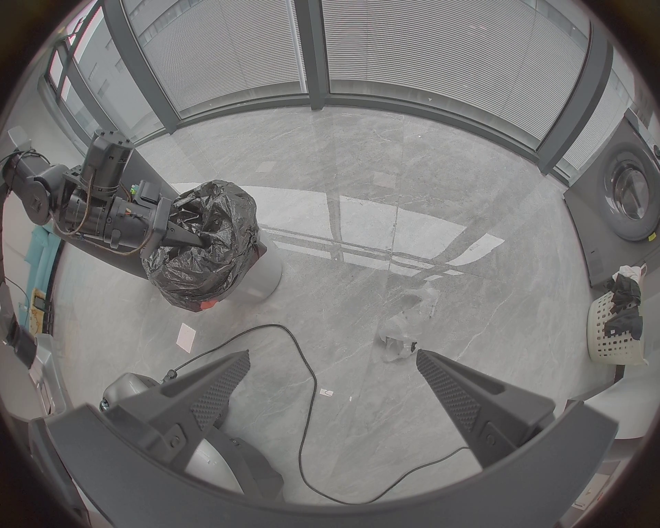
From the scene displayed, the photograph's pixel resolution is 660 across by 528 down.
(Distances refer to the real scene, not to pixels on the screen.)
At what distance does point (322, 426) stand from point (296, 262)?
0.43 metres

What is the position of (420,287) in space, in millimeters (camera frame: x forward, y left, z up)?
(445, -245, -62)

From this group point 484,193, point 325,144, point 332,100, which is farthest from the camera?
point 332,100

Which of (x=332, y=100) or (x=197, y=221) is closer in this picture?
(x=197, y=221)

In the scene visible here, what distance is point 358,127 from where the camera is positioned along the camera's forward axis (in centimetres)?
73.7

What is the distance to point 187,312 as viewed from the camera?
472 millimetres

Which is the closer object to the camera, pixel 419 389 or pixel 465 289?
pixel 419 389

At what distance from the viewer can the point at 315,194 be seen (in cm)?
58.6

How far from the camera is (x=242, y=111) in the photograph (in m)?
0.97

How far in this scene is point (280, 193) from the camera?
60.6 centimetres

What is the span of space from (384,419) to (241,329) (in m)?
0.43

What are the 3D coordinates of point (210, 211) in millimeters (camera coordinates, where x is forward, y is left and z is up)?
(236, 183, 80)

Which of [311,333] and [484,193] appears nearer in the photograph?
[311,333]

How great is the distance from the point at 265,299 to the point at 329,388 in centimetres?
28.5

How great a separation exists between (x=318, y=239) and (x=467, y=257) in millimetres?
458

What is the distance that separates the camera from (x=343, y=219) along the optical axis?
1.766ft

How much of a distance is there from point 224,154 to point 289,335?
945 mm

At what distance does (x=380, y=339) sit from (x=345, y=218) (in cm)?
36.0

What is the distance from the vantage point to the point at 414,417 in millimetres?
325

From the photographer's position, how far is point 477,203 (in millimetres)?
526

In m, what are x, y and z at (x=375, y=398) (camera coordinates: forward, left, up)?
(0.356, -0.109, -0.319)

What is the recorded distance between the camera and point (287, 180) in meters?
0.62

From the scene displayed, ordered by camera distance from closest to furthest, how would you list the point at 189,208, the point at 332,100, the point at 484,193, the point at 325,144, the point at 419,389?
the point at 189,208 < the point at 419,389 < the point at 484,193 < the point at 325,144 < the point at 332,100
